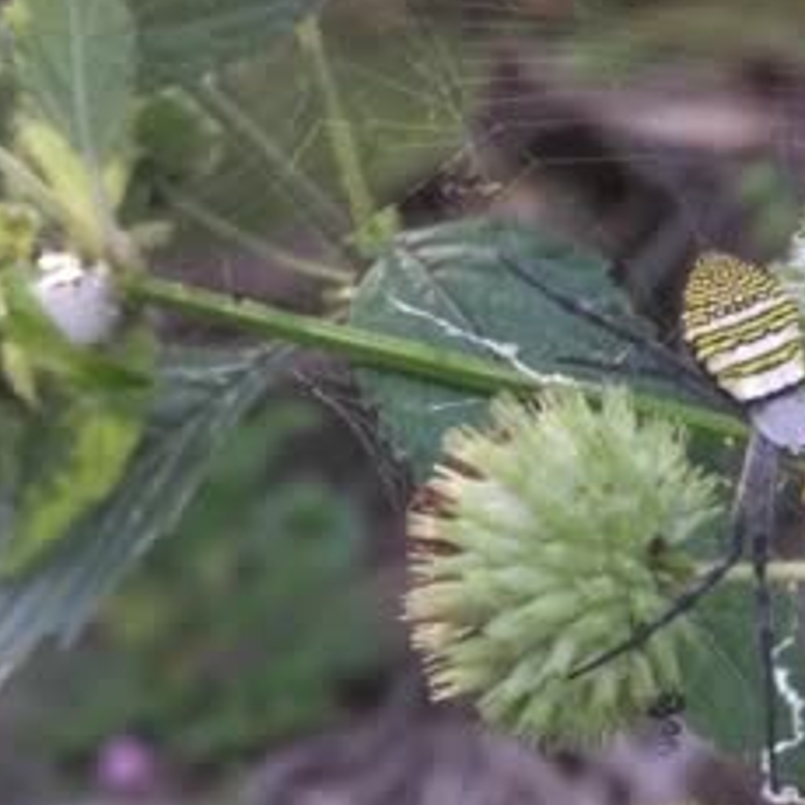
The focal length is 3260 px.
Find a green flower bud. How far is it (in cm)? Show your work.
Pixel: (554, 565)
Endpoints: (519, 736), (589, 400)
Size in the image = sqrt((589 - 519)**2 + (736 - 400)**2) = 343 px
Real size ~ 2.4 cm
Depth = focal length * real size / size in the image = 3260 * 2.4 / 343 = 22.8 cm
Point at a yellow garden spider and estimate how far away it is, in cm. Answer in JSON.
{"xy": [789, 435], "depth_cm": 23.1}
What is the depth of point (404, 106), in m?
0.267
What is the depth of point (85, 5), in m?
0.250
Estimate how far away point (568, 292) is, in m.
0.256
